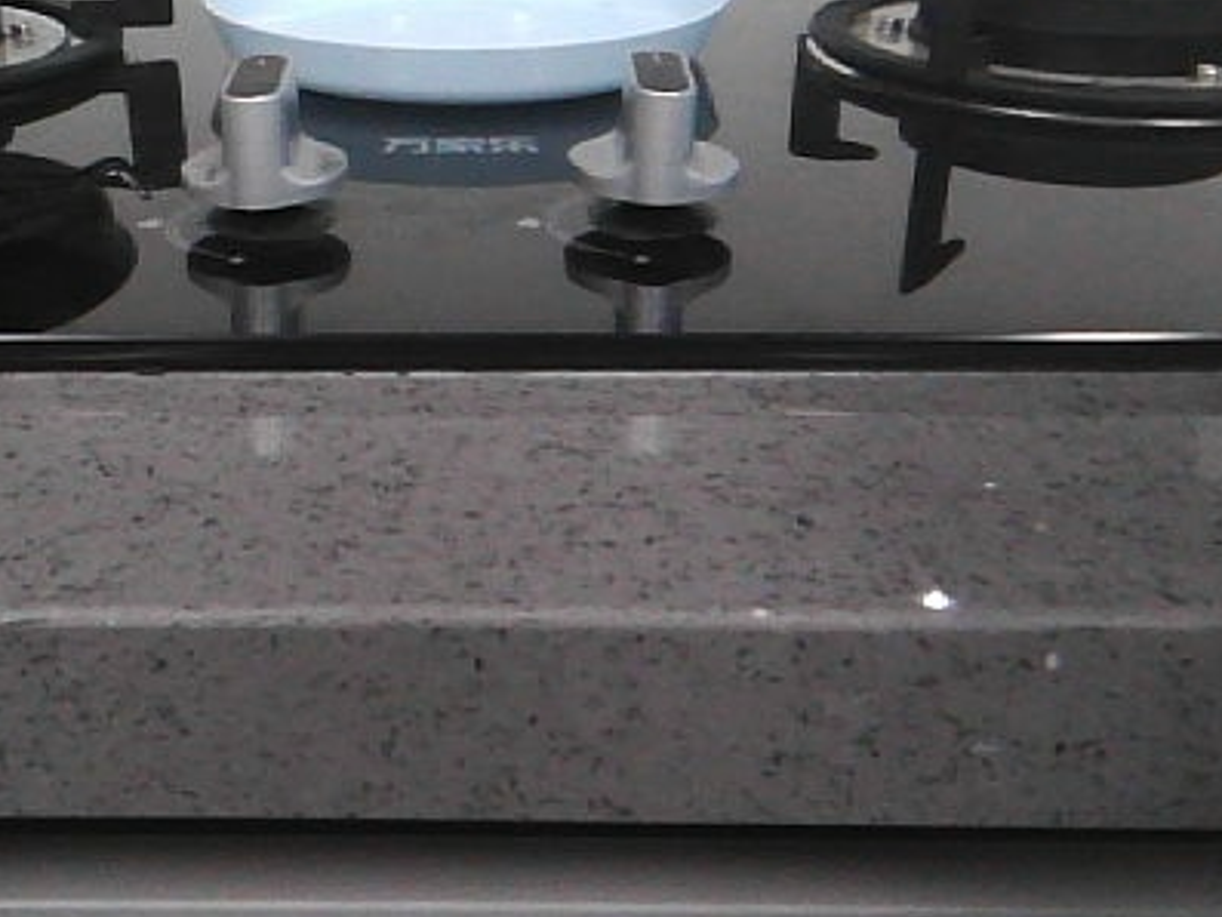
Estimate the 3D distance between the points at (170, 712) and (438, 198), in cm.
62.0
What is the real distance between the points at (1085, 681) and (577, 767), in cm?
8.0
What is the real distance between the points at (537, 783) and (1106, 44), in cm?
34.2
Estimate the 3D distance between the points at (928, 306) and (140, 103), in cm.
49.2
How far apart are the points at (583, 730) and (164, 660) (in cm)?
6.7
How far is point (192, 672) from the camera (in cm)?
23.8
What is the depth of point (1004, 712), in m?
0.238
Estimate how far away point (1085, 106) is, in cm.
44.8
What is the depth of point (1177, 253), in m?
0.837
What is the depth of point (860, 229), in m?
0.835
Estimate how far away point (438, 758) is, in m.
0.244
